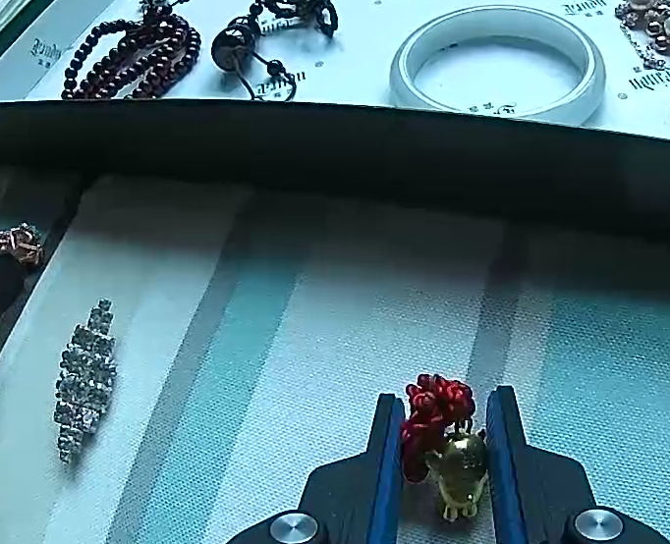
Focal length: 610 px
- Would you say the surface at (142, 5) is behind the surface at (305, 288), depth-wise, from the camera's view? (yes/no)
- yes
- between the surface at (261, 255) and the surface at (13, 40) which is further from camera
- the surface at (13, 40)
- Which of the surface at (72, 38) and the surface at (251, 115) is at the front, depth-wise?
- the surface at (251, 115)
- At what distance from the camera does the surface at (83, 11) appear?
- 28.1 cm
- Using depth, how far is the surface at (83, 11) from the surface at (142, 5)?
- 3.6 cm
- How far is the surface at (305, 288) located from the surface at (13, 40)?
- 20.7 cm
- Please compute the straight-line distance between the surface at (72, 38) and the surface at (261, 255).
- 20.0 cm
